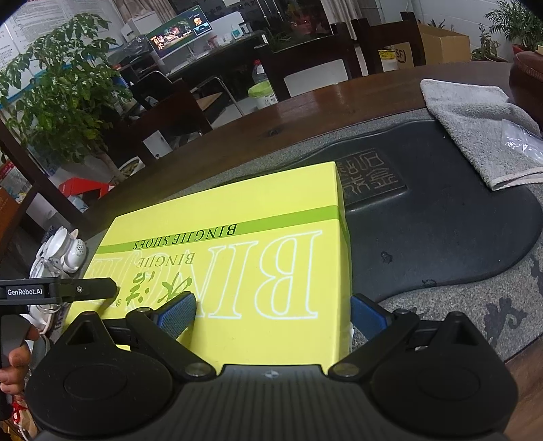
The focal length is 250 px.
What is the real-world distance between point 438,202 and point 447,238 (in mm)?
52

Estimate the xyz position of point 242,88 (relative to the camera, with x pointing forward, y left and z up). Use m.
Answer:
(2.196, 0.284, 1.434)

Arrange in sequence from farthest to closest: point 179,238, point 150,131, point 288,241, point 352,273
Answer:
point 150,131 > point 352,273 > point 179,238 > point 288,241

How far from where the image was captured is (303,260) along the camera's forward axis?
0.137 metres

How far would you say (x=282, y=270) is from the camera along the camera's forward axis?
0.137 metres

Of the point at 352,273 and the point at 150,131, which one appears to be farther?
the point at 150,131

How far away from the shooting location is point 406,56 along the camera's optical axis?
162.0 cm

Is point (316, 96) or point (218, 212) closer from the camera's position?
point (218, 212)

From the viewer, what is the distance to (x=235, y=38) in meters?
2.007

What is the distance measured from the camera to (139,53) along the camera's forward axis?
1676 mm

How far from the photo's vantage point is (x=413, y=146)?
31.0cm

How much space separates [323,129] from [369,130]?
3.21 inches

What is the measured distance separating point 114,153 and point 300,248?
159.3cm

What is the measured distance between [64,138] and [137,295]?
1338mm

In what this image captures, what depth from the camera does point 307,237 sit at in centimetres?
14.6

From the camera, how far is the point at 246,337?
11.8cm

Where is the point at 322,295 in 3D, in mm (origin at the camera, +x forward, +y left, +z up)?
(120, -25, -30)

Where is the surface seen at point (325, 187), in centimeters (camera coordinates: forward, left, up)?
(16.7, -3.6, 3.1)

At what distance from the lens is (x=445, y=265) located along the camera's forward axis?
0.199 meters

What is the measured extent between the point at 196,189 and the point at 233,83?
2.214 metres

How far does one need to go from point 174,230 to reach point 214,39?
8.798 ft

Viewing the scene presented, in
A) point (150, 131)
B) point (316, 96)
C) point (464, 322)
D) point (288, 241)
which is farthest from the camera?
point (150, 131)

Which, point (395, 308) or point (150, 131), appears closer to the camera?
point (395, 308)
